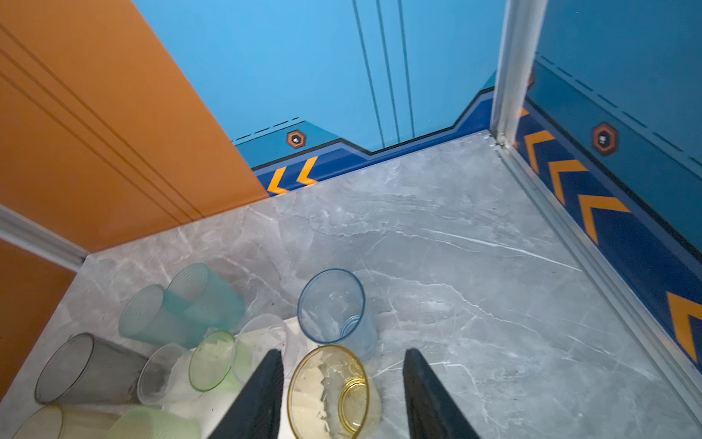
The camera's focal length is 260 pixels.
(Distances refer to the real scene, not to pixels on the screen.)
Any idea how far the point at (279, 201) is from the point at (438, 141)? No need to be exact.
41 centimeters
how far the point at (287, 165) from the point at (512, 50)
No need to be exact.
50 centimeters
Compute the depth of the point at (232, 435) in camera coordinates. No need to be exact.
6 centimeters
